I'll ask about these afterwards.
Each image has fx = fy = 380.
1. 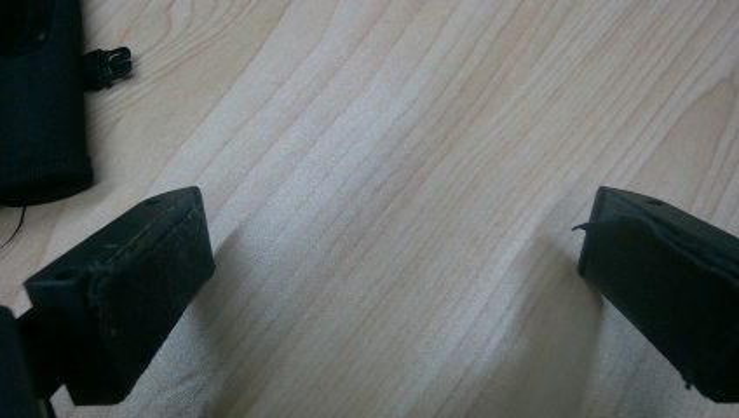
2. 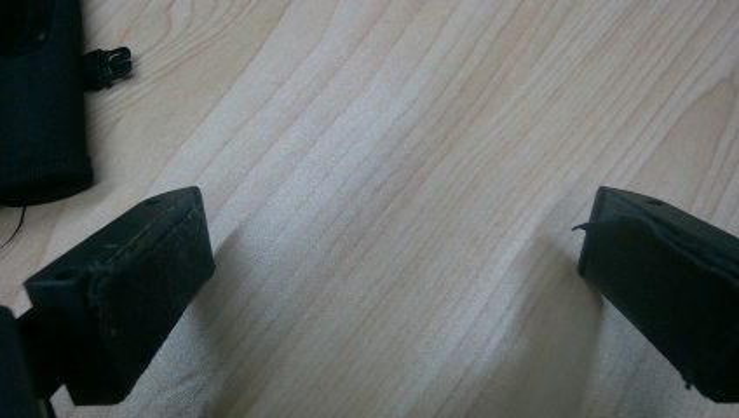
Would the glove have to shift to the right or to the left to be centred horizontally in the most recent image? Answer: Right
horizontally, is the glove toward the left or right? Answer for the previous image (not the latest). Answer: Left
